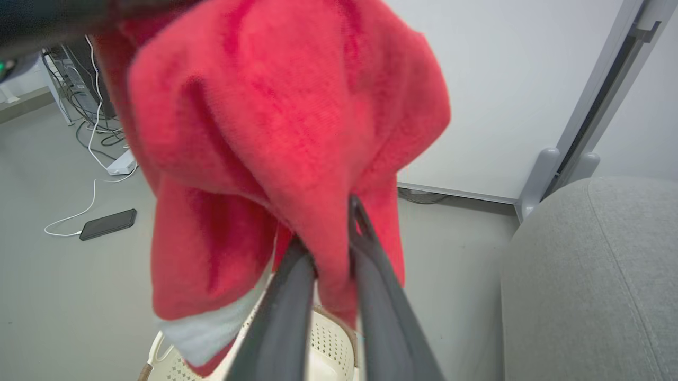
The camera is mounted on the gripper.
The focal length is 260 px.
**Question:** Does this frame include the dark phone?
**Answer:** Yes.

